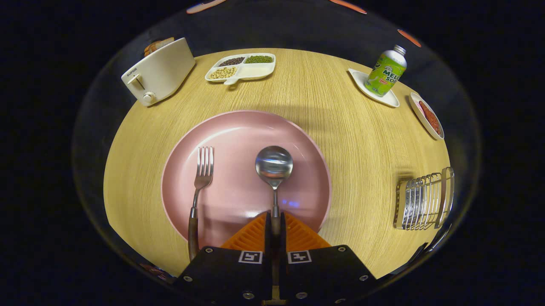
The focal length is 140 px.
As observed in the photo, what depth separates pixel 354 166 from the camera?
0.184 m

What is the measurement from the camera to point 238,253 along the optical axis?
6.3 cm

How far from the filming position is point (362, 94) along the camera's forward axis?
0.246 metres

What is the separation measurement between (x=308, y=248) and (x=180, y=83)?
1.387 ft

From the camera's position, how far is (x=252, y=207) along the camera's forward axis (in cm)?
15.8

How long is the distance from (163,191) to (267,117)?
6.99 inches

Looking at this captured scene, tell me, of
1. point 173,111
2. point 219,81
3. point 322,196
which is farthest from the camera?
point 219,81

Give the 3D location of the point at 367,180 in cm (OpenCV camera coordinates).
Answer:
(13.8, 3.8, 17.5)

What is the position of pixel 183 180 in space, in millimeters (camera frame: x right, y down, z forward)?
(-125, 35, 158)

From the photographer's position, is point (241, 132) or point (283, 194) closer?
point (283, 194)

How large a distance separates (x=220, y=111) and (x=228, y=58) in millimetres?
246

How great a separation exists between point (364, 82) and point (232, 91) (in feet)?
1.076

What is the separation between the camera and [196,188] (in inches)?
6.04

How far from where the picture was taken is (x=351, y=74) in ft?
0.858

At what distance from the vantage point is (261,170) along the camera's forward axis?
0.153 meters

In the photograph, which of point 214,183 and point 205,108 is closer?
point 214,183

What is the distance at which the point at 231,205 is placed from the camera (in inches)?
6.23

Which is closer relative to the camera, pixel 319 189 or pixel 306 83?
pixel 319 189

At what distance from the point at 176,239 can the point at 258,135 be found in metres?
0.224

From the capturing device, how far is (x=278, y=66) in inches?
10.99

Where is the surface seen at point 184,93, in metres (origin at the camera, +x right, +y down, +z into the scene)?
(-0.217, -0.178, 0.242)

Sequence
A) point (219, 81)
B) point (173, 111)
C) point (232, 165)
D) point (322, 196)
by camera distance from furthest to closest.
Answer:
point (219, 81), point (173, 111), point (232, 165), point (322, 196)
